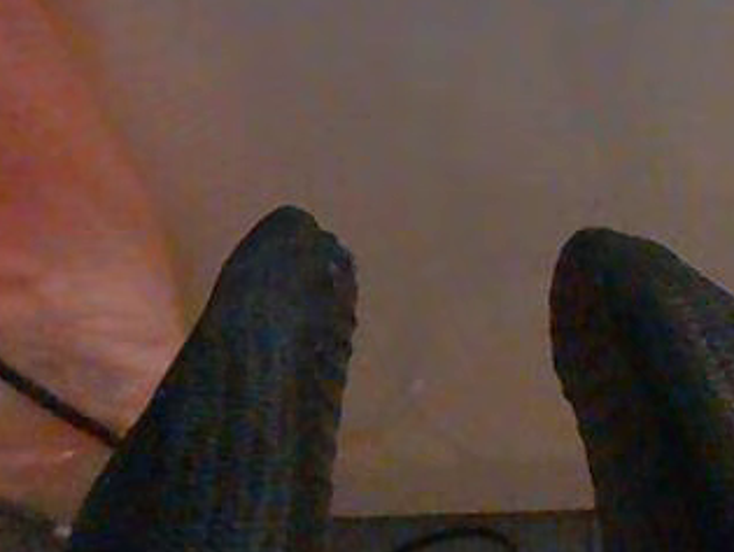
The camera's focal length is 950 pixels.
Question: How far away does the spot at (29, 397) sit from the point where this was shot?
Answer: 38.8 cm

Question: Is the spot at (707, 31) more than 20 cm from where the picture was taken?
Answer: yes

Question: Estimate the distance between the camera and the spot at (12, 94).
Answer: 30.0 cm

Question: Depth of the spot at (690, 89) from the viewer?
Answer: 37.2 cm

